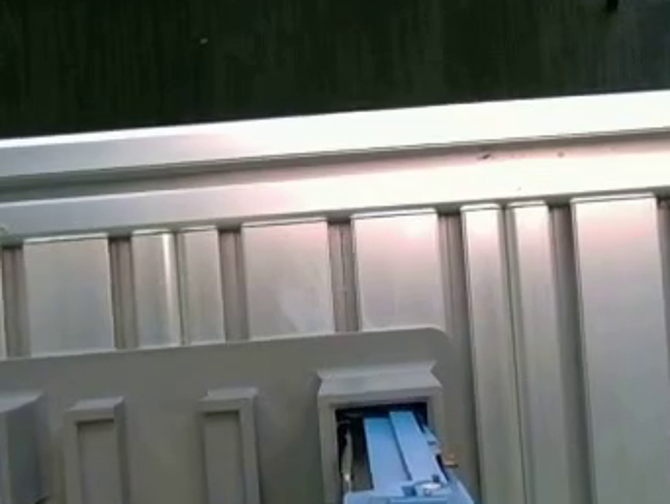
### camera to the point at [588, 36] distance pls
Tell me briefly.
1.100 m, roughly.

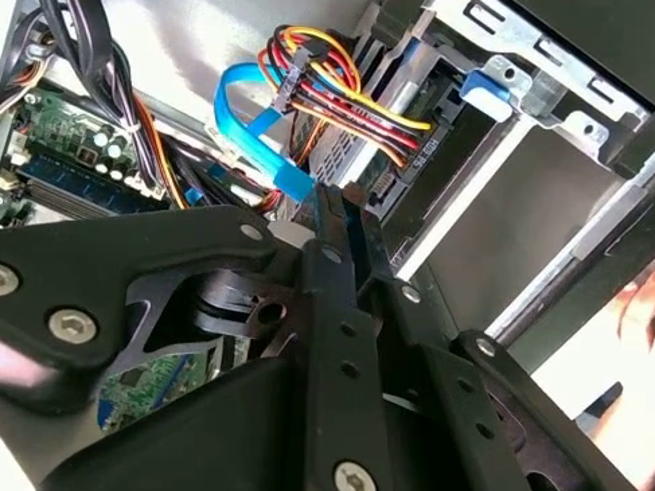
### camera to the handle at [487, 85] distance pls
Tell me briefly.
0.173 m, roughly.

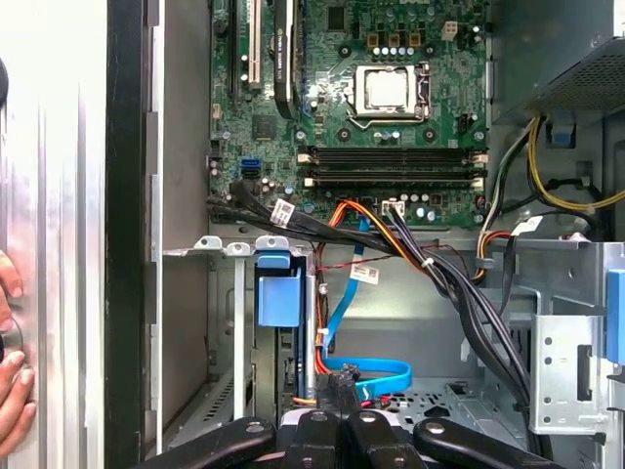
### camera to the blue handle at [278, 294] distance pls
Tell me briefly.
0.206 m, roughly.

